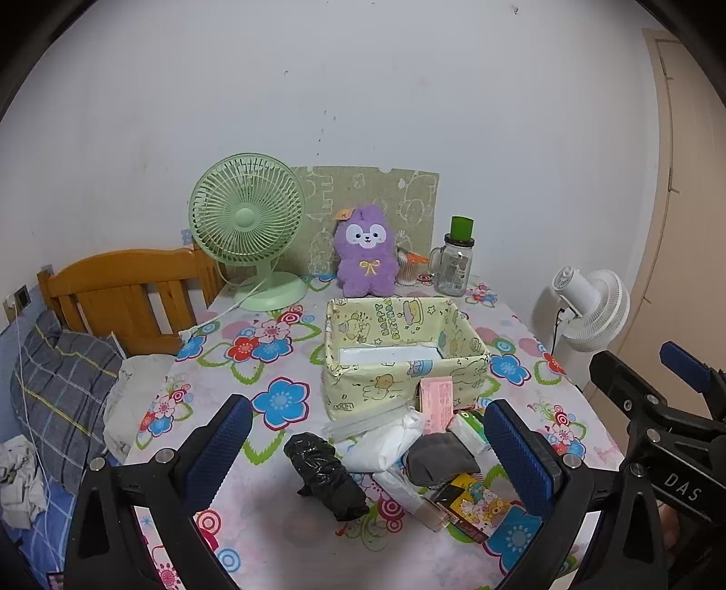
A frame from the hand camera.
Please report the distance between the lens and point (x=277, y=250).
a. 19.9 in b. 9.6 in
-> a.
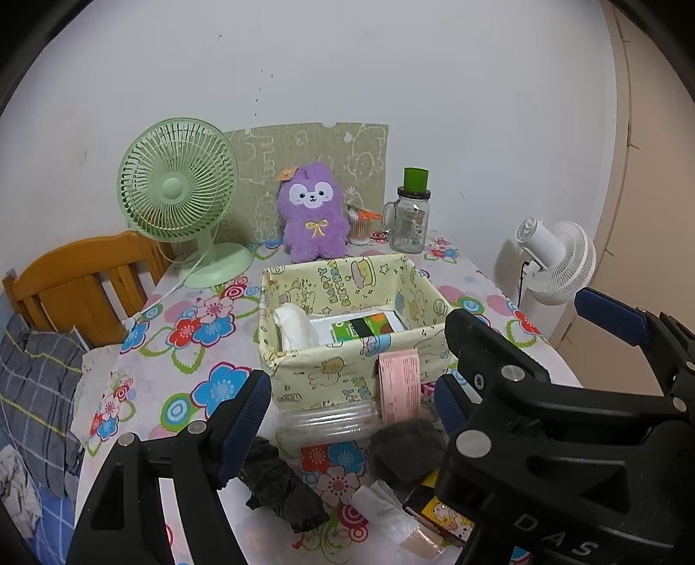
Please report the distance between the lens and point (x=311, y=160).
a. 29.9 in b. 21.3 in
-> b.
